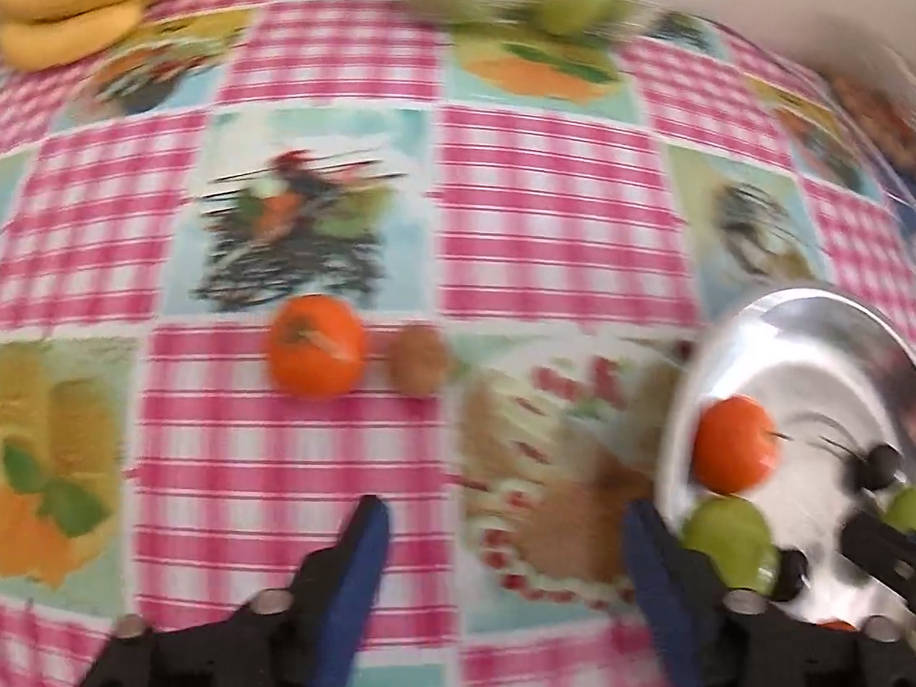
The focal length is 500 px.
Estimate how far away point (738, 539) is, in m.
0.161
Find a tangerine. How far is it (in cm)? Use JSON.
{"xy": [318, 336], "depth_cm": 15.1}
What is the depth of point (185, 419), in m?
0.163
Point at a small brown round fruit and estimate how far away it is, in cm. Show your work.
Location: (417, 358)
Endpoints: (418, 323), (418, 396)
Size in pixels = 396 - 323 = 73 px
True size ≈ 2.6 cm
Depth = focal length * true size / size in pixels = 500 * 2.6 / 73 = 17.8 cm
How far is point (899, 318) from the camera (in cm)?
27.6
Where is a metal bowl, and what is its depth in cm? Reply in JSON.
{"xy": [813, 354], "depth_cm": 23.2}
